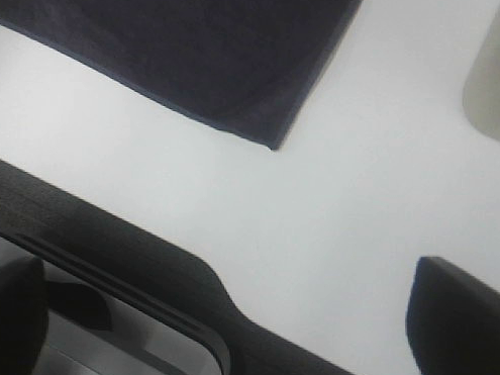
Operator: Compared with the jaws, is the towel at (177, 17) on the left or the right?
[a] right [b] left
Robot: b
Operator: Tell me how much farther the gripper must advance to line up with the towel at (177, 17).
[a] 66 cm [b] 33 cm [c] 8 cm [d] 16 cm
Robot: b
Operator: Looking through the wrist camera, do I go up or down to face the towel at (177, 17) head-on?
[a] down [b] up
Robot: b
